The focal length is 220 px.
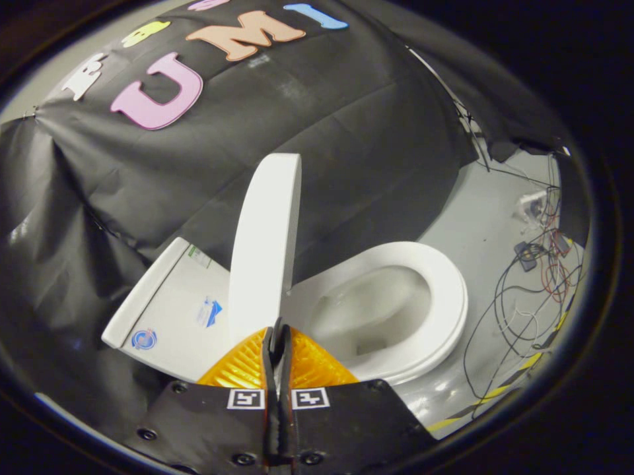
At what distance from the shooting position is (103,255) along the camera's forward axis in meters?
0.420

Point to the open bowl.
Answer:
(368,316)

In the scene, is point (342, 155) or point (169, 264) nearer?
point (169, 264)

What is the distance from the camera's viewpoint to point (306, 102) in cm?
55.1

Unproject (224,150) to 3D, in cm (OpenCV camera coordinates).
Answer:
(-26.6, -30.8, 56.4)

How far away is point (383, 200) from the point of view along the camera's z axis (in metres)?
0.764

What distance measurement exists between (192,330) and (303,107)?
2.416 ft

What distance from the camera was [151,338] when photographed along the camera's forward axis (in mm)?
243

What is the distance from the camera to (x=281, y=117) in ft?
1.829

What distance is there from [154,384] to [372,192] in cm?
94.4

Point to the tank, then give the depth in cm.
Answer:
(170, 310), 31.1 cm

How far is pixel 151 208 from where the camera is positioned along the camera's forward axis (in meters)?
0.566

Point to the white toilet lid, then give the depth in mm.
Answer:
[264,244], 135 mm

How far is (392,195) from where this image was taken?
0.766m

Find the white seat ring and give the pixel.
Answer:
(444, 291)

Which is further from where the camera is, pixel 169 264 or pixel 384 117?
pixel 384 117

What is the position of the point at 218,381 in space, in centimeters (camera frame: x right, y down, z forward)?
(-4.0, 7.4, 6.8)

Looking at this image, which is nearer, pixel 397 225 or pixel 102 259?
pixel 102 259

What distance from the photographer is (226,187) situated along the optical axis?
0.616 metres

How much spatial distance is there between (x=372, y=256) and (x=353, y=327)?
0.202 metres

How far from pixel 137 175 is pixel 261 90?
51.7 centimetres
